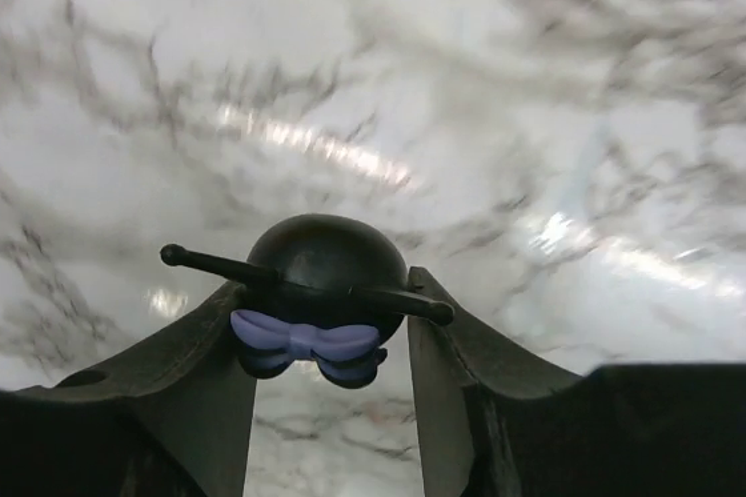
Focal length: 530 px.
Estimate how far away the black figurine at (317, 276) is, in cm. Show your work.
True size: about 4.2 cm
Endpoints: (237, 338), (378, 230)
Size in pixels = sqrt((378 - 237)^2 + (338 - 230)^2) = 178 px
Depth = focal length * true size / size in pixels = 530 * 4.2 / 178 = 12.5 cm
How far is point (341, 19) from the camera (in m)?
0.250
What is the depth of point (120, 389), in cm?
6.9
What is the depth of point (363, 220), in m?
0.243
